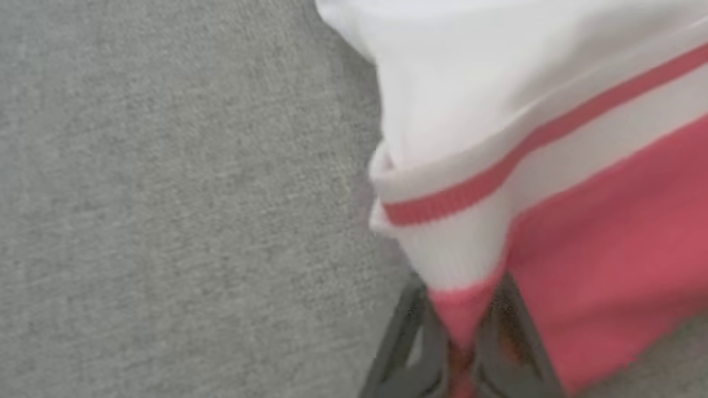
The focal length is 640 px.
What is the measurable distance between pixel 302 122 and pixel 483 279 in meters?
0.067

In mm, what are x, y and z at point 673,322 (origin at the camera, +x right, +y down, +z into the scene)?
(59, 23, 109)

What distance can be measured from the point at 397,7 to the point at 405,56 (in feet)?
0.058

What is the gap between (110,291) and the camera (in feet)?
0.409

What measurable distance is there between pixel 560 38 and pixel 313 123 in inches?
2.26

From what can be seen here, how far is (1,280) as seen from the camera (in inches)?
5.04

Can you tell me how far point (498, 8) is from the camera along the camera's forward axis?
0.124 meters

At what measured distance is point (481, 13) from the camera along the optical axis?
124mm

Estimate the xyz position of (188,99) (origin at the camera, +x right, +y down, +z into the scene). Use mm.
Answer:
(-36, -22, 151)

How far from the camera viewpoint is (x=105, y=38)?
6.54 inches

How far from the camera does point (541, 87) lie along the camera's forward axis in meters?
0.108

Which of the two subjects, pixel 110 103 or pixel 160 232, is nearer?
pixel 160 232

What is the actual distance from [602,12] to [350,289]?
0.230ft

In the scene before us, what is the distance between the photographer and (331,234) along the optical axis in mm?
127

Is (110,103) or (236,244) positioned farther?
(110,103)

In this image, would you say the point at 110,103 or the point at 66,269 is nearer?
the point at 66,269

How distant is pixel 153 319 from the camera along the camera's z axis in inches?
4.74
